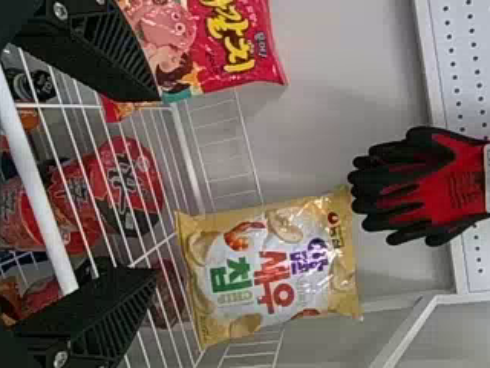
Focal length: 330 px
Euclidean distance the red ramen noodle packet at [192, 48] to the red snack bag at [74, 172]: 22 cm.
